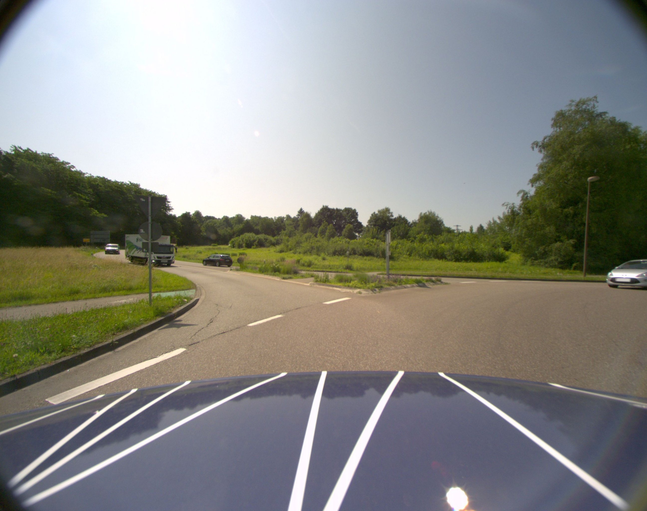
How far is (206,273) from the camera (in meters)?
20.1

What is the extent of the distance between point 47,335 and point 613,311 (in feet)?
44.3

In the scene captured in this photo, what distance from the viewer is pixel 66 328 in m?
5.04

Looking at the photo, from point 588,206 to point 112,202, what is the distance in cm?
10012

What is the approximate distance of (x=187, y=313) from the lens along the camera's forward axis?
7.00 m

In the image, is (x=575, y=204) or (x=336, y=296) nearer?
(x=336, y=296)

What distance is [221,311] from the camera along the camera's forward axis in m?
7.36

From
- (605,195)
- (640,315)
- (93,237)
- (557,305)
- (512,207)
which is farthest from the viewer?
(93,237)

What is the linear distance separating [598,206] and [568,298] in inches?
986

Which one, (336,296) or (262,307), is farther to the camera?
(336,296)

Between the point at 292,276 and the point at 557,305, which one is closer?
the point at 557,305

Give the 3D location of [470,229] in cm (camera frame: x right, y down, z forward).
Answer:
(2806, -551, 4359)

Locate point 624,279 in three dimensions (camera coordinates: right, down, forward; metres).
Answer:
(14.91, 1.08, 11.28)

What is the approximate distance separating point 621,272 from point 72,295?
82.4ft

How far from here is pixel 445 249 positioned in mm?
32495

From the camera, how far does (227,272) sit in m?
20.4

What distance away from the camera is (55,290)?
30.9 feet

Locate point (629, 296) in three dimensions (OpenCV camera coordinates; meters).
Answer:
(12.11, 1.51, 9.02)

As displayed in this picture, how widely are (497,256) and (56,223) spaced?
8829cm

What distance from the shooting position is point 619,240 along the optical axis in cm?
2516

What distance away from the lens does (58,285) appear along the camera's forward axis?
34.8 ft

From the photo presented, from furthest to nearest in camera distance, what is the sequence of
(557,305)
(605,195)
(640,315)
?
(605,195)
(557,305)
(640,315)

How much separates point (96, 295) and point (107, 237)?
205ft
